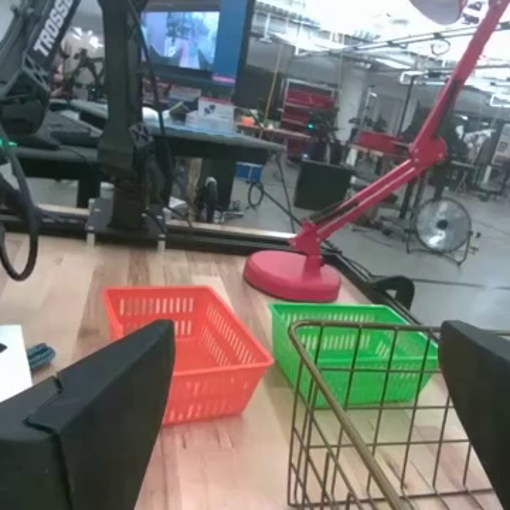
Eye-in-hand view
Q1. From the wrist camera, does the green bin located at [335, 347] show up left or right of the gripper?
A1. Right.

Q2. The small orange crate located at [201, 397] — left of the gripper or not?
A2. Yes.

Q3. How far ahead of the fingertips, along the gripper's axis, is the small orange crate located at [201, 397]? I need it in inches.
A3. 7.9 in.

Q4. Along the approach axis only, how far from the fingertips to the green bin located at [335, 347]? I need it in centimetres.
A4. 33.1 cm.

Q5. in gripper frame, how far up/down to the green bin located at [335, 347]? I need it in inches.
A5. Down: 8.1 in.

